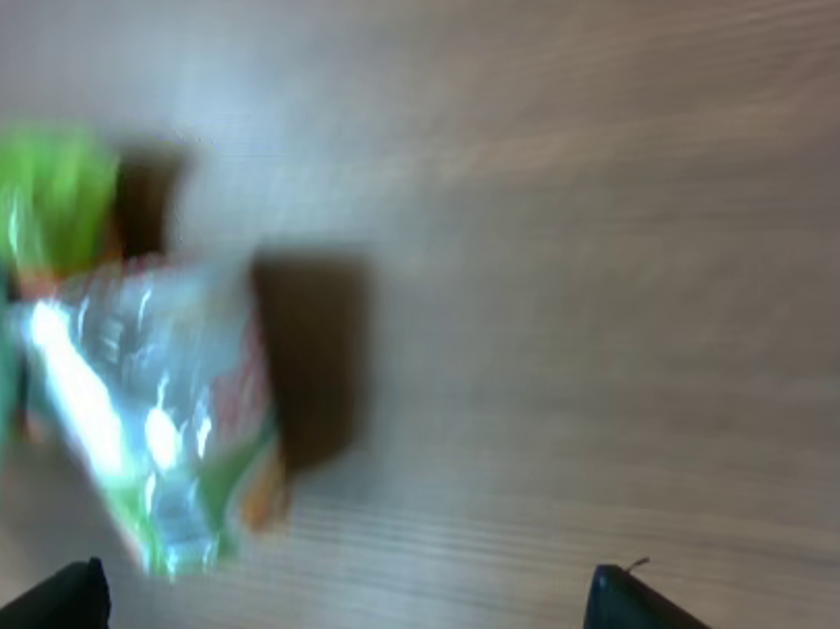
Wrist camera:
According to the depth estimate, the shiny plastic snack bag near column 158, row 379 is twenty-three centimetres from the camera.
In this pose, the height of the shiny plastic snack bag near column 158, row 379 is nine centimetres.
